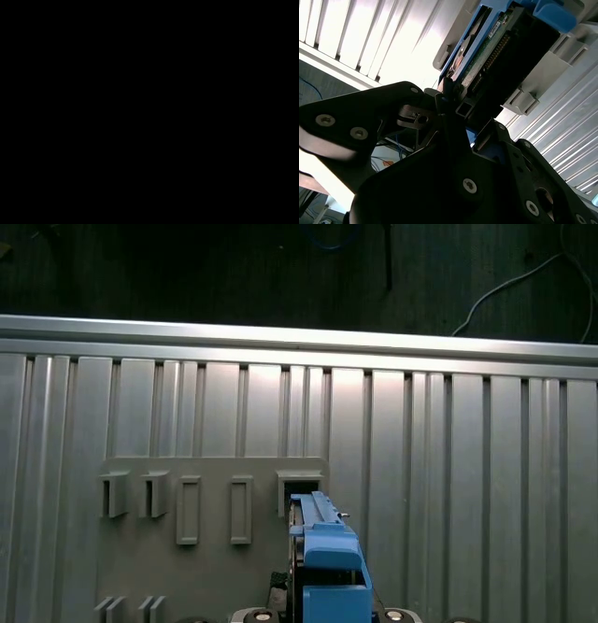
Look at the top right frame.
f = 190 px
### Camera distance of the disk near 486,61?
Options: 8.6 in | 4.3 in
4.3 in

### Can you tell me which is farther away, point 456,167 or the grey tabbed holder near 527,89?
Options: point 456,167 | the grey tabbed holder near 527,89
the grey tabbed holder near 527,89

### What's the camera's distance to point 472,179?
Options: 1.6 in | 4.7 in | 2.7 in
2.7 in

